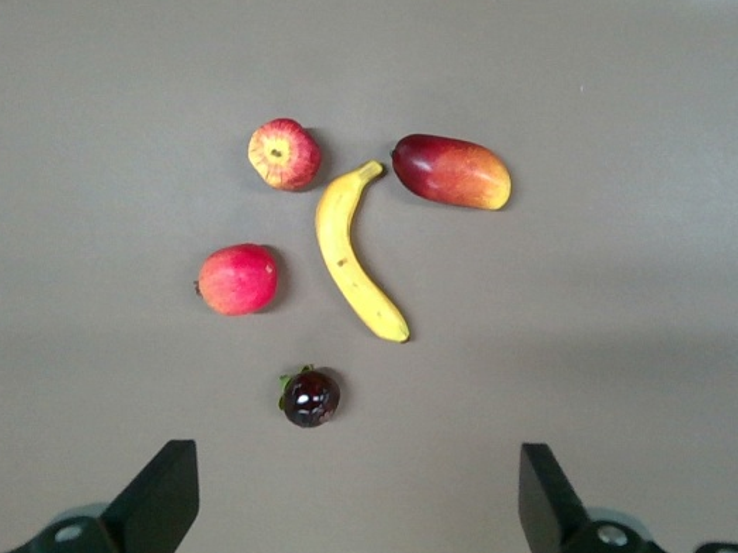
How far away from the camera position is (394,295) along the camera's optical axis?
0.595 meters

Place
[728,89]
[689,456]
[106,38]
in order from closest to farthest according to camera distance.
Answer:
[728,89] < [689,456] < [106,38]

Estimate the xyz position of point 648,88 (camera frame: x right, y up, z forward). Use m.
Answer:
(0.284, 0.191, 0.536)

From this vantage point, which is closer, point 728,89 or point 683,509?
point 728,89

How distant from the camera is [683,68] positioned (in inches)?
20.84

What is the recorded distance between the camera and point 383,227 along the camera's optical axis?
0.590m

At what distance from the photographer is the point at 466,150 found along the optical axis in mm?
521

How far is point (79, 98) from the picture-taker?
2.049 ft

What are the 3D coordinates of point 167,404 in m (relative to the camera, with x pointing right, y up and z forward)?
(-0.233, -0.148, 0.647)

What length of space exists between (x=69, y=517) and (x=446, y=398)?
1.683 feet

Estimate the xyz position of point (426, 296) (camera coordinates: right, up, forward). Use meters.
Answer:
(0.063, -0.022, 0.590)

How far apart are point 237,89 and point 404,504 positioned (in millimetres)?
495

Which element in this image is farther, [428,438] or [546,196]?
[428,438]

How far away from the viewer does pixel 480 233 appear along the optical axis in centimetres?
57.6

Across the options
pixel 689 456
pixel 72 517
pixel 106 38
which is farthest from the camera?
pixel 106 38

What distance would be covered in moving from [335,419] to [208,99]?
0.382m

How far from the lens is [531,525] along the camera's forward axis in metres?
0.134

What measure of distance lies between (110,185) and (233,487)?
374mm

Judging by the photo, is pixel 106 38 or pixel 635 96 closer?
pixel 635 96

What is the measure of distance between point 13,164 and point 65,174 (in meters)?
0.066

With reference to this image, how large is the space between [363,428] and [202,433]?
0.189 metres

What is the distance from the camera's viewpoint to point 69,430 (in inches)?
26.27

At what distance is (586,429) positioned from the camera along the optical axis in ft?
1.899
